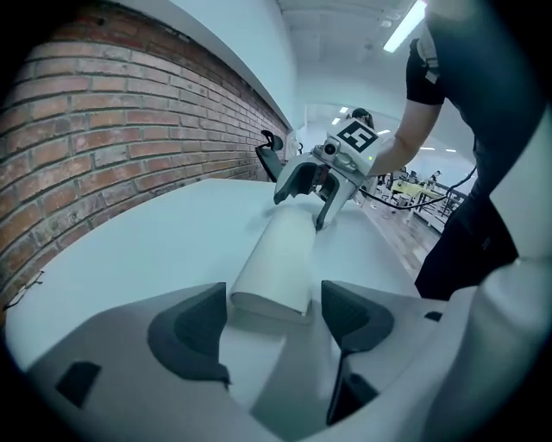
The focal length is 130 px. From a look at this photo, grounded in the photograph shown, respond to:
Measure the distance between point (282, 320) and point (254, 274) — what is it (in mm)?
58

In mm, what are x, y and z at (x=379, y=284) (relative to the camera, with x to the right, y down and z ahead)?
(120, 73, 118)

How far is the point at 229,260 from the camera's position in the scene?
147mm

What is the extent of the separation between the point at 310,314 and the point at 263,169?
63.12 inches

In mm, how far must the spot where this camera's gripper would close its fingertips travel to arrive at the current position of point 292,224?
53

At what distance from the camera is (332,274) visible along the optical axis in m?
0.133

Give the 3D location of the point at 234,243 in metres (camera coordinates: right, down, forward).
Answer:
(-0.059, 0.031, 0.175)

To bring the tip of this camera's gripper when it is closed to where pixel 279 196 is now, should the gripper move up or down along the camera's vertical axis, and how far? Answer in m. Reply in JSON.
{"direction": "up", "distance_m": 0.091}

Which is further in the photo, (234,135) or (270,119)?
(270,119)

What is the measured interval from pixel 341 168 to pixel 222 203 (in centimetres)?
26.7

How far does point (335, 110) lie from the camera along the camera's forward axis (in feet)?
7.351

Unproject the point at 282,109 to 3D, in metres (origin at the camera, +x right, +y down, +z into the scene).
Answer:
(0.077, -1.432, 1.351)

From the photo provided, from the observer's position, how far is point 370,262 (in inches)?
5.85

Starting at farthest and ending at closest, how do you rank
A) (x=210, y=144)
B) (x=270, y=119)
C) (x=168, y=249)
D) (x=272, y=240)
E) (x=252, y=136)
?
(x=270, y=119)
(x=252, y=136)
(x=210, y=144)
(x=168, y=249)
(x=272, y=240)

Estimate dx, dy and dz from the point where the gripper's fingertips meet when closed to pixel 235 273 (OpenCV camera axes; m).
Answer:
(-0.051, 0.002, 0.021)

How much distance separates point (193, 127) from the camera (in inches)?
19.04

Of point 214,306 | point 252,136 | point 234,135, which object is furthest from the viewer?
point 252,136

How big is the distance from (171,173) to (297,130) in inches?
111.49

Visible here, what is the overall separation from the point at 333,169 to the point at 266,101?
1455mm

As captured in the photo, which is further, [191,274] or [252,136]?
[252,136]

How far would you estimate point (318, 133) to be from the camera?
2927mm

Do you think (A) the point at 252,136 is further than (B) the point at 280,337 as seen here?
Yes

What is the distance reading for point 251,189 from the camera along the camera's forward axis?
0.421 metres

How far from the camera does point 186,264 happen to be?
0.133 m

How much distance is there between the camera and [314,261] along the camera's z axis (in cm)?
15.2

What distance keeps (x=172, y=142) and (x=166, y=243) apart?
51.6 cm

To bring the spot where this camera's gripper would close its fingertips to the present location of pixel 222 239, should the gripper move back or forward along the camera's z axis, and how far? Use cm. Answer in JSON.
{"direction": "forward", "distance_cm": 7.1}
